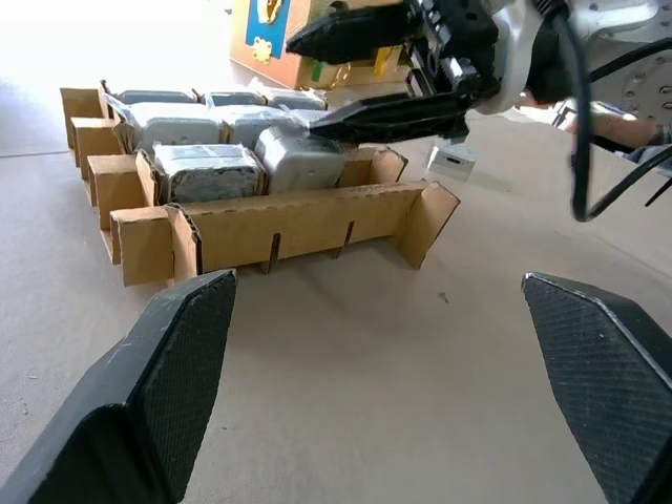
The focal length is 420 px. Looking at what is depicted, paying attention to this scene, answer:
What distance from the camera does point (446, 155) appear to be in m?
0.372

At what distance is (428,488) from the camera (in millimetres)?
138

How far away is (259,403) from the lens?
0.147 meters

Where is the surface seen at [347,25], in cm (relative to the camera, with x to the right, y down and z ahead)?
(0.4, -12.7, 22.9)

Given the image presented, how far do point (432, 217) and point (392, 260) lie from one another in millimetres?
34

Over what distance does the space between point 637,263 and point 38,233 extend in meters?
0.403

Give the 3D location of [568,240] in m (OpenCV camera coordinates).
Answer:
(0.184, -0.011, 0.332)

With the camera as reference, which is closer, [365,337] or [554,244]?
[365,337]

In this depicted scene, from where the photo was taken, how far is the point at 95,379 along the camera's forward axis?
0.061 metres

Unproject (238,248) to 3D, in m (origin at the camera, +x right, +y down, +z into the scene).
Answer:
(-0.045, -0.003, 0.188)

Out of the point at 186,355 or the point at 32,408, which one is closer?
the point at 186,355

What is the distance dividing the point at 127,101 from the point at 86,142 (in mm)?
31

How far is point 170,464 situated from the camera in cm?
6.6

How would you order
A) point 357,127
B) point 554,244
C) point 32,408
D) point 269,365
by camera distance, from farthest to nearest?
point 554,244
point 357,127
point 269,365
point 32,408

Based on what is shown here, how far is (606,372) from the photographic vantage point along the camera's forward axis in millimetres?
71

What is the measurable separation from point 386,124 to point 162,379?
174 mm

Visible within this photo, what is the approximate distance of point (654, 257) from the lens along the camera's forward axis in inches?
13.74

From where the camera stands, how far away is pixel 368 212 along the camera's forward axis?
0.229 metres

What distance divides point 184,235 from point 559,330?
0.128m

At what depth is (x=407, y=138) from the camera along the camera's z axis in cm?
22.2

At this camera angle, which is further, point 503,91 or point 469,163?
point 469,163

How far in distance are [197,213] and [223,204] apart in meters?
0.014

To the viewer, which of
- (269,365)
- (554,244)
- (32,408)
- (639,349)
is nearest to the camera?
(639,349)
